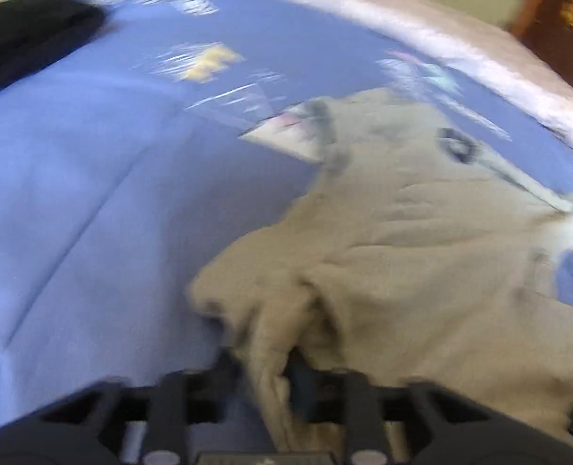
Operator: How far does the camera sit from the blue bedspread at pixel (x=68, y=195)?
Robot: The depth is 20.3 cm.
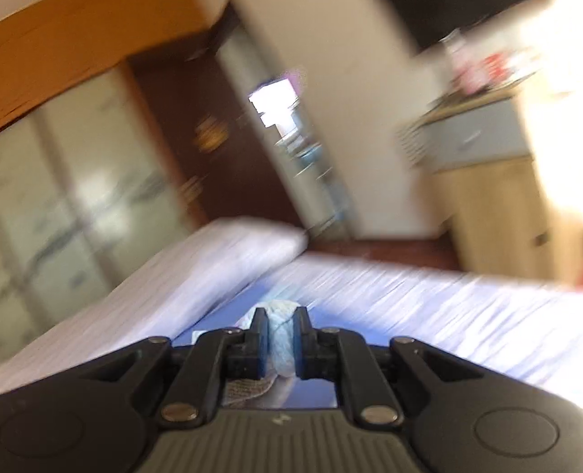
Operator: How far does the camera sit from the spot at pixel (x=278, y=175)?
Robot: The depth is 227.3 cm.
